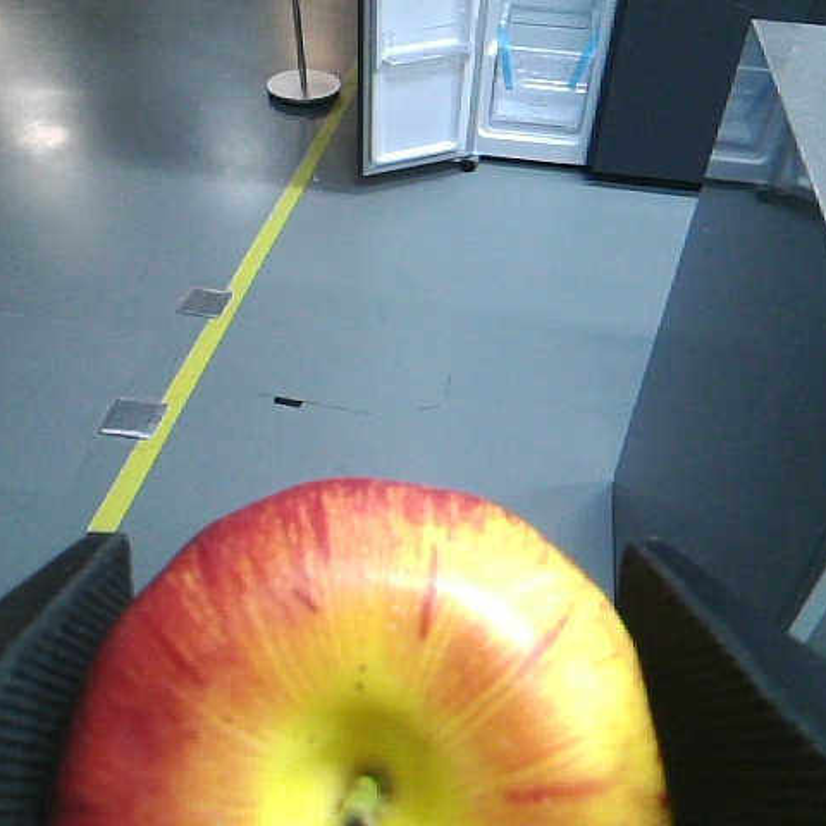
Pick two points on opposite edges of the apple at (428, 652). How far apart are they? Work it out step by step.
Physical size ≈ 5.9 cm
Endpoints: (102, 652), (634, 652)
Size in pixels = 634 − 102 = 532 px
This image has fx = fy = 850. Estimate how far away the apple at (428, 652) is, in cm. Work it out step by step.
Depth = focal length × physical size / size in pixels = 850 × 5.9 / 532 = 9.4 cm
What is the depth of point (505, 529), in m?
0.102
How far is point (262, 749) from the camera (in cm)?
8.6
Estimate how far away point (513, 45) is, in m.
2.611
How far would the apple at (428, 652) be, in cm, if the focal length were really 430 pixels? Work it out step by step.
Depth = focal length × physical size / size in pixels = 430 × 5.9 / 532 = 4.8 cm
